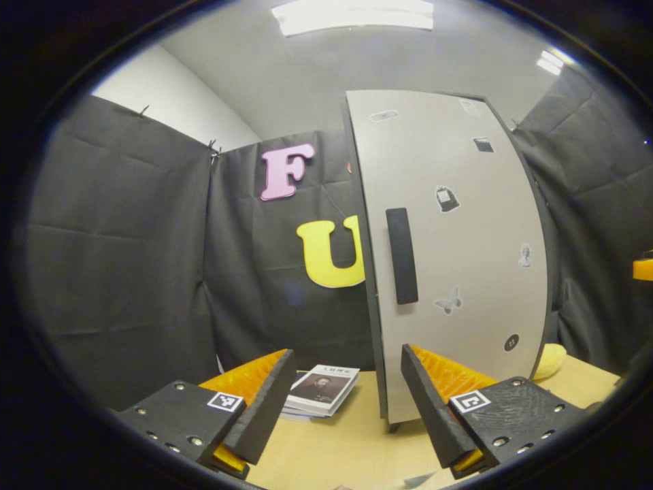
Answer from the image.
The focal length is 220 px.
The point at (333,320) sits 90.7 centimetres from the camera.
A string stretched from the black handle at (402,256) to the point at (217,276) would measure 95.3 centimetres.
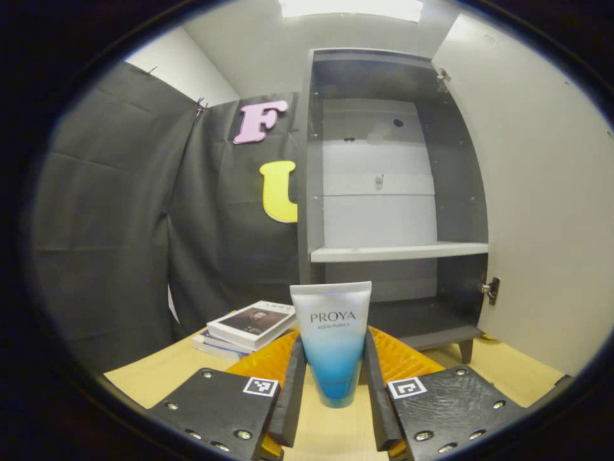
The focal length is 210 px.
The cabinet at (394,192) sits 60.0 centimetres from the camera.
A string stretched from the tube at (332,336) to the hinge at (491,290) would measure 36.3 centimetres.
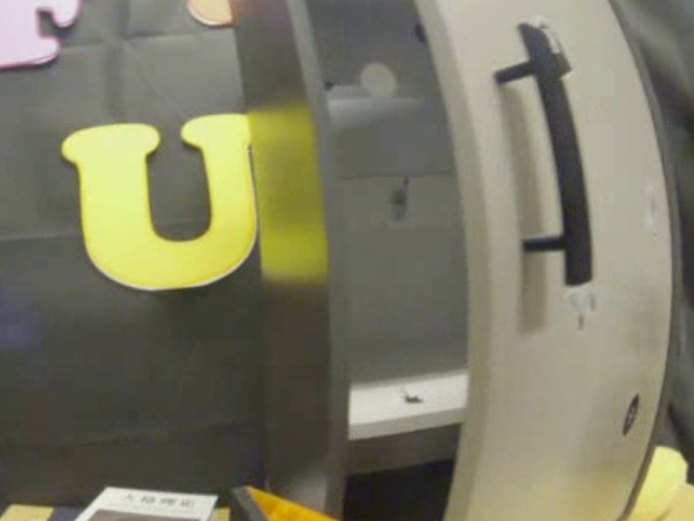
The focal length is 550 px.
The white shelf at (405,405) sits 48.3 centimetres from the camera.
A string stretched from the point at (48,14) to the white shelf at (405,405) would measure 105.1 centimetres.
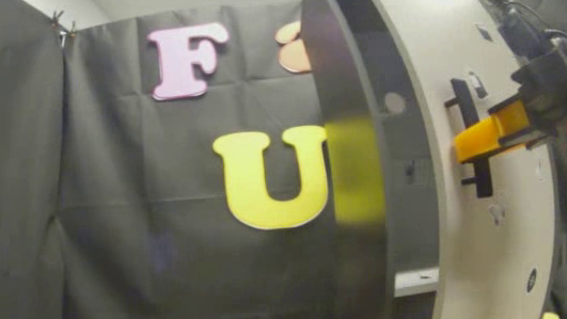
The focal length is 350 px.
The cabinet at (352,226) sits 70.1 centimetres from the camera.
A string stretched from the point at (250,40) to the cabinet at (352,226) would measure 89.2 centimetres.
